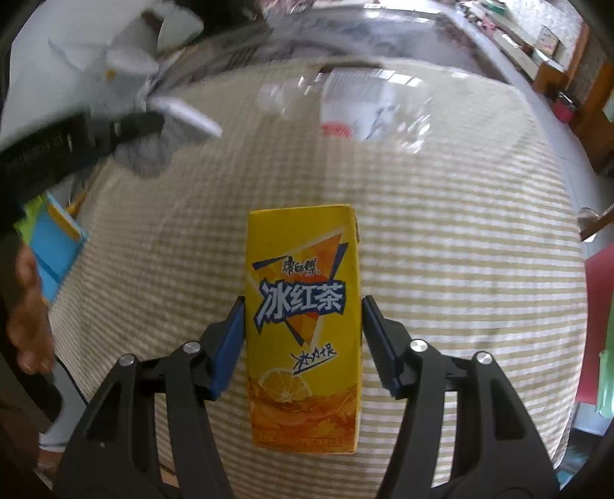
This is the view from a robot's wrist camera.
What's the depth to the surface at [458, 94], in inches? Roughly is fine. 8 in.
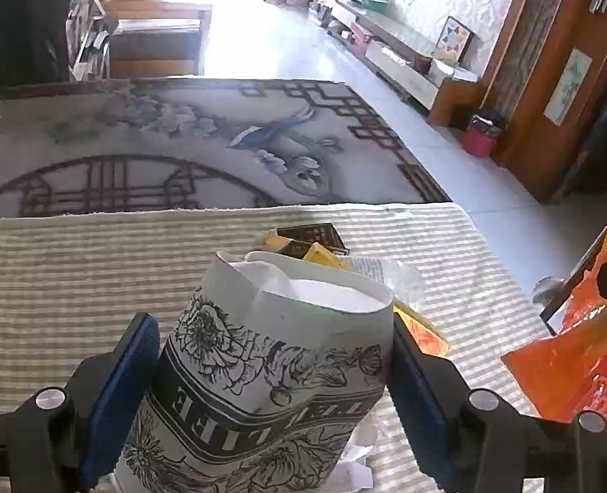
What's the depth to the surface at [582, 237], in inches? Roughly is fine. 82 in.
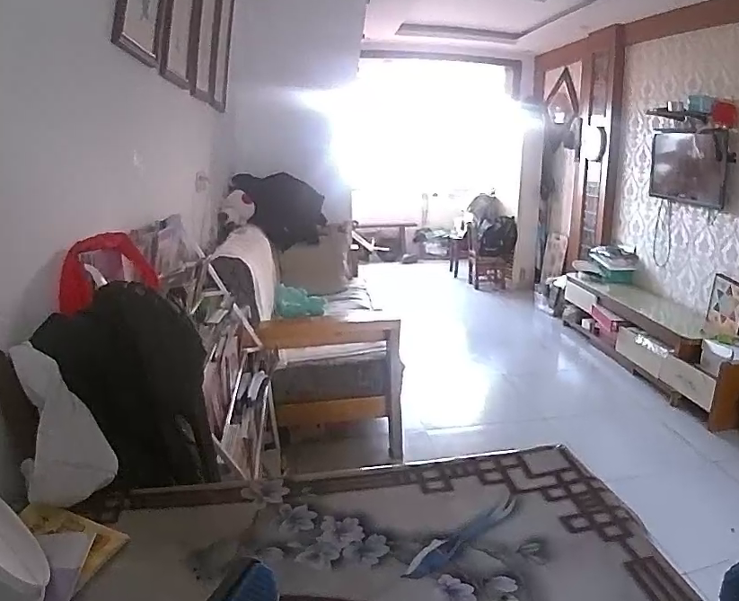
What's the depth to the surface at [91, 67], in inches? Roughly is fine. 44 in.
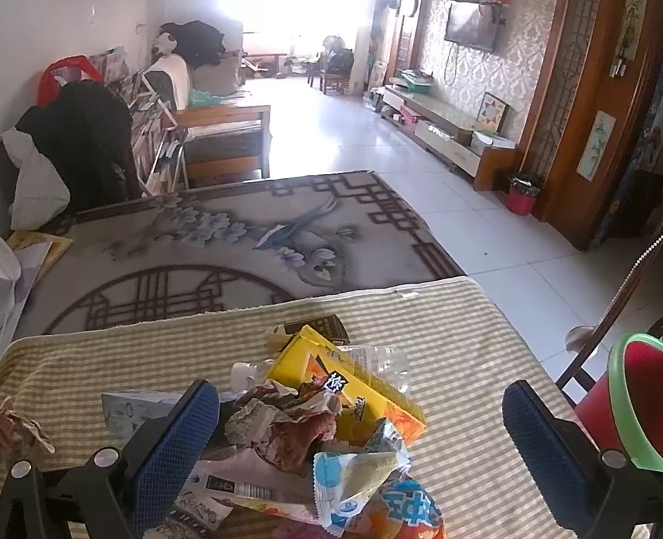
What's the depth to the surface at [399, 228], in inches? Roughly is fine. 23 in.
